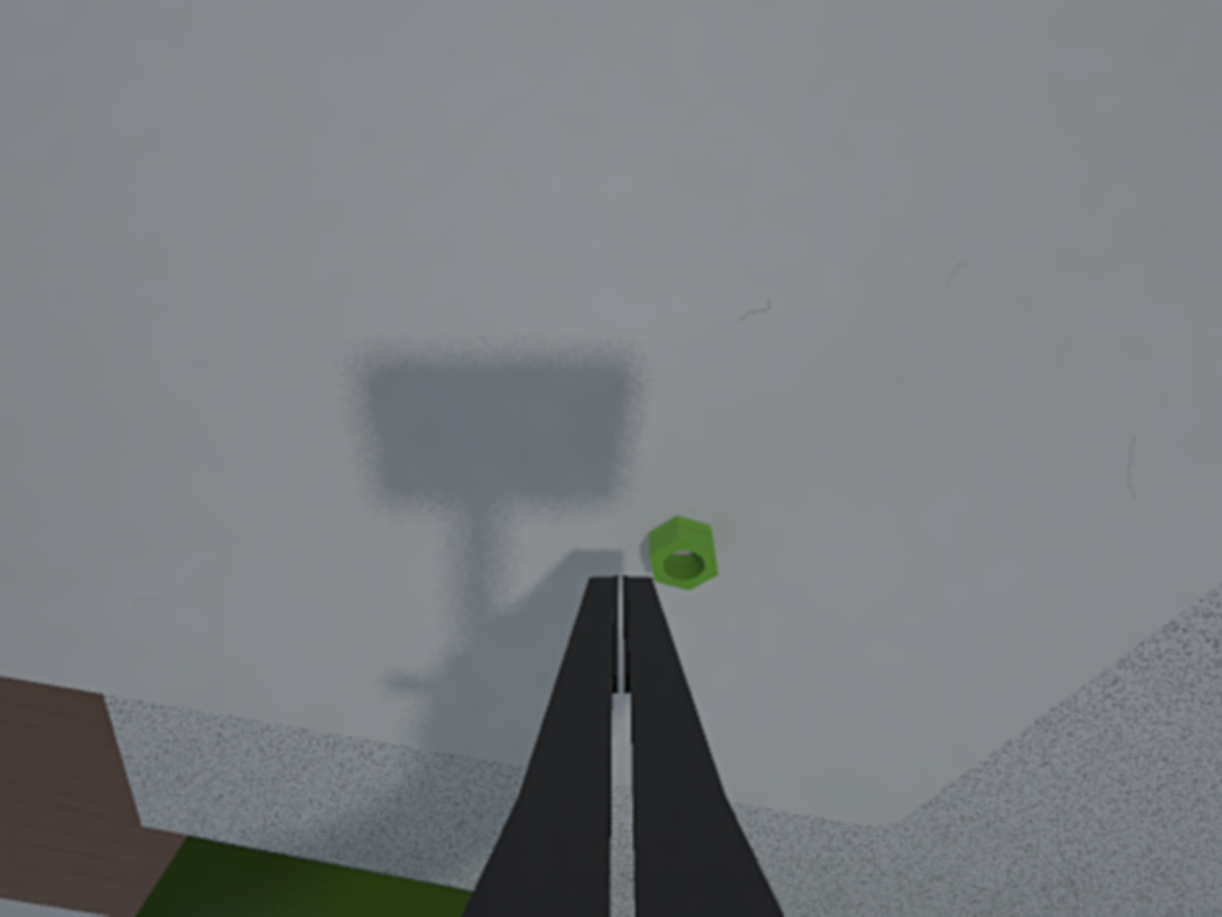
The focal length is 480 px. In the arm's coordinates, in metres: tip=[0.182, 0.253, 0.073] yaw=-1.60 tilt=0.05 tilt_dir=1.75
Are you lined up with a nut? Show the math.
Nut: at (682, 563)
Spot straight below the gripper: (624, 516)
Error right in the picture ≈ 0.018 m
Error up in the picture ≈ -0.015 m
Picture right, in the arm's axes = (cos(yaw), sin(yaw)) = (cos(-1.60), sin(-1.60)) = (-0.029, -1.000)
Picture up, in the arm's axes = (-sin(yaw), cos(yaw)) = (1.000, -0.029)
Move = error right · picture right + error up · picture up = 0.018 · (-0.029, -1.000) + (-0.015) · (1.000, -0.029) = (-0.016, -0.018) m
Goal = tip + move = (0.182, 0.253) + (-0.016, -0.018) = (0.166, 0.235) m
Distance to move = √((-0.016)² + (-0.018)²) = 0.024 m
Lined up (within 0.02 m)? 0.024 ≥ 0.02, so no
